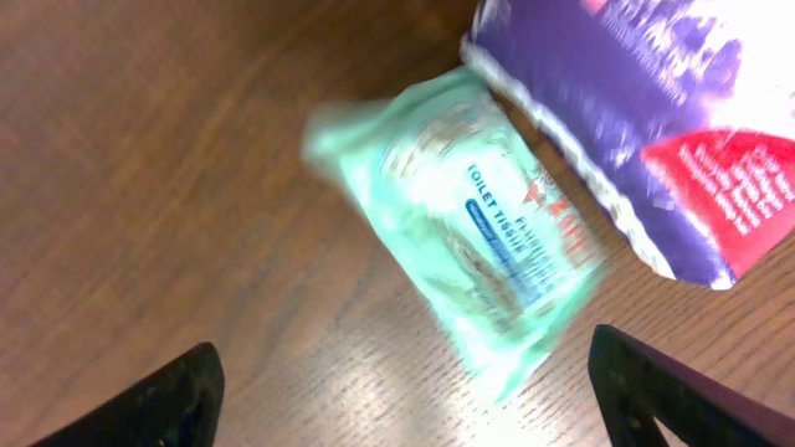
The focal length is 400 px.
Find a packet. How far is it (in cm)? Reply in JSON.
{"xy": [424, 154], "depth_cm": 14.9}
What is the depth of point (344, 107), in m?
0.181
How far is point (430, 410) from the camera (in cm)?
20.9
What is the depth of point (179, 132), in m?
0.183
